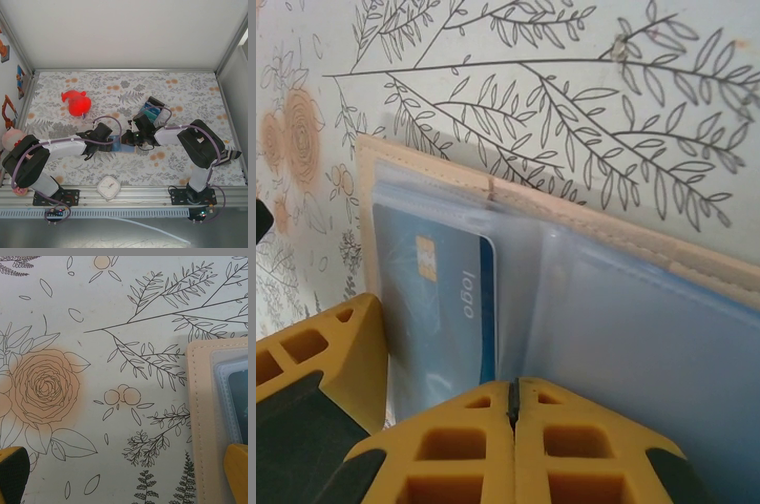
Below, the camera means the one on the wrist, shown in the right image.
Fingertips to the card holder seen at (649, 247), what's the distance? -> 46 mm
how much to nudge the hand left or right for the blue credit card seen at (438, 305) -> left 21 mm
The blue credit card seen at (438, 305) is how far from the camera? -> 115 mm
